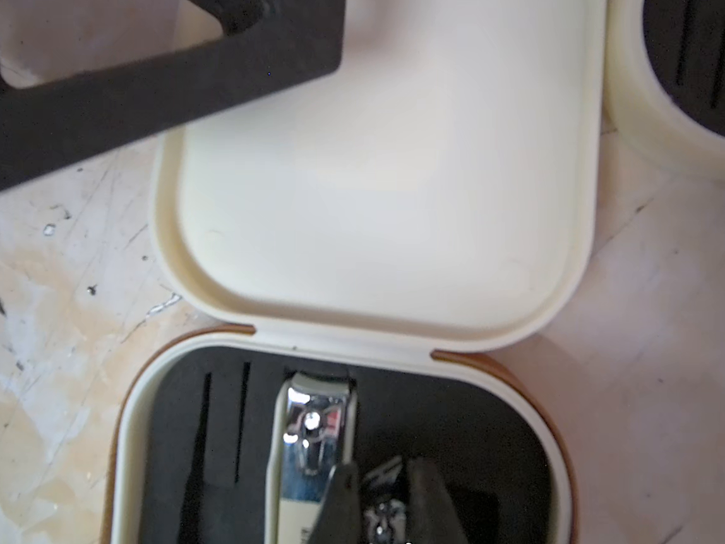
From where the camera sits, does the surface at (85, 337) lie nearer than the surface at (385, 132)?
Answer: No.
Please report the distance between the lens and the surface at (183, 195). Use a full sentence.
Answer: The surface at (183, 195) lies at roughly 12.4 cm from the camera.
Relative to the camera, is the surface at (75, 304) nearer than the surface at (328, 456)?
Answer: No.
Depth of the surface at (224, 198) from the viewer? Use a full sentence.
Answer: The range from the camera to the surface at (224, 198) is 11.9 cm.
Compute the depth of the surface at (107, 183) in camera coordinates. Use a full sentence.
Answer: The surface at (107, 183) is at a depth of 12.9 cm.
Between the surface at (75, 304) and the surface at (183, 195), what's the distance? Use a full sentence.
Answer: The Euclidean distance from the surface at (75, 304) to the surface at (183, 195) measures 4.7 cm.
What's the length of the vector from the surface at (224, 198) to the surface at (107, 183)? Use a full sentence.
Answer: The distance of the surface at (224, 198) from the surface at (107, 183) is about 3.9 cm.
